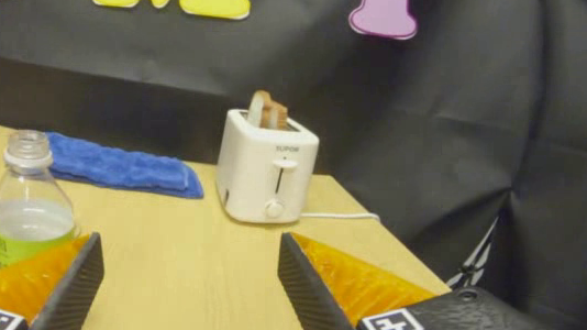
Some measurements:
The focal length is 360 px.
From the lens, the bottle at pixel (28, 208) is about 176 mm away.
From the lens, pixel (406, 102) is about 716 mm away.
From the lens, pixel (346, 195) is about 714 mm away.
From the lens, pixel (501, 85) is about 698 mm away.
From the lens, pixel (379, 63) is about 686 mm away.
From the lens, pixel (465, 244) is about 826 mm away.
